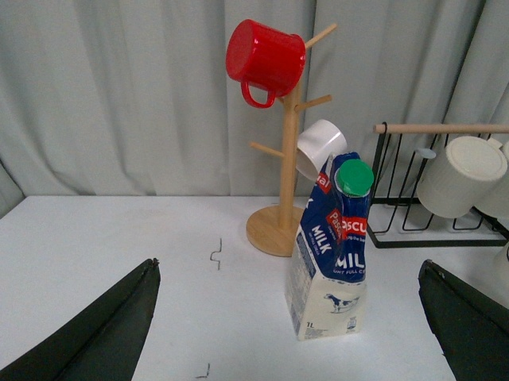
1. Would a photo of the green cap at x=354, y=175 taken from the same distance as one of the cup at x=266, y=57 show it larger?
no
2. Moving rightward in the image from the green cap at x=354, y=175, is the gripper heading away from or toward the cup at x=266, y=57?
away from
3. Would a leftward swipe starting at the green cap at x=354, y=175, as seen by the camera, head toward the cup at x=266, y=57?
yes
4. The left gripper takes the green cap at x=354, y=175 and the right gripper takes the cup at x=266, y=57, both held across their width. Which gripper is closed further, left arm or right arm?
left arm
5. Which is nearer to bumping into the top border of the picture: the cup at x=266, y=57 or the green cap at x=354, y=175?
the cup
